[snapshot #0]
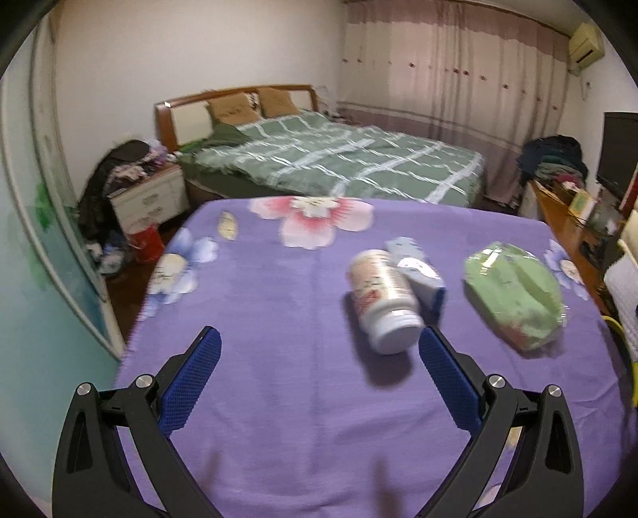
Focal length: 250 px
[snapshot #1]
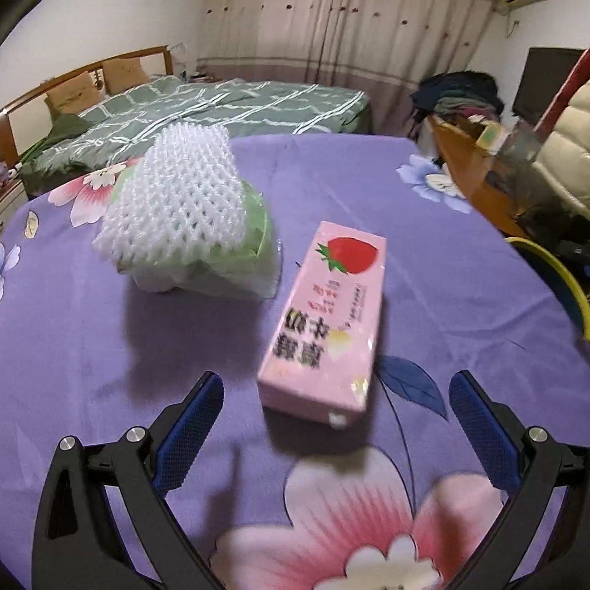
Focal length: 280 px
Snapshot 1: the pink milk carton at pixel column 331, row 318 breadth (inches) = 2
